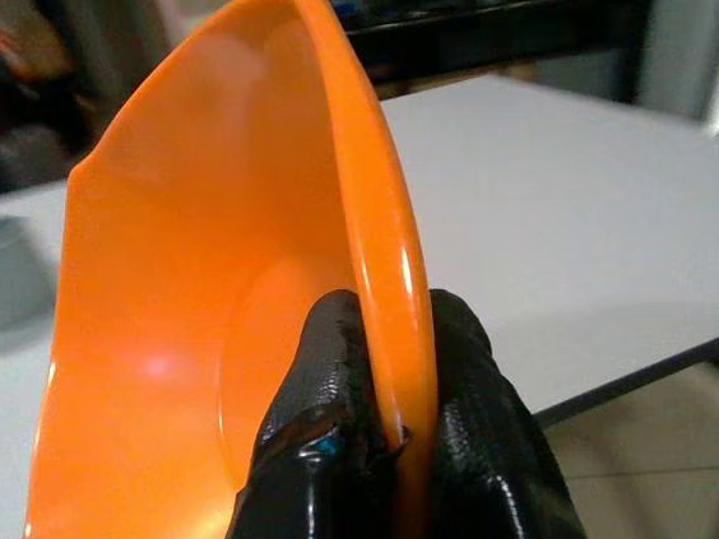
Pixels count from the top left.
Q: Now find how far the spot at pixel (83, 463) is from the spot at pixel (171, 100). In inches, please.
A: 5.3in.
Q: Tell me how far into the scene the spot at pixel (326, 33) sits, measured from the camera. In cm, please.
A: 8.4cm.
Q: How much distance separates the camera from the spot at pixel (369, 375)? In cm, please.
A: 6.5cm.
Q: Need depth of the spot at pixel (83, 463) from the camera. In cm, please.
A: 18.9cm.
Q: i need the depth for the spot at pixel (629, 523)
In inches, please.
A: 34.0in.
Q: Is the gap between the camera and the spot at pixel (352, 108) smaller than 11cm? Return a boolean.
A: True
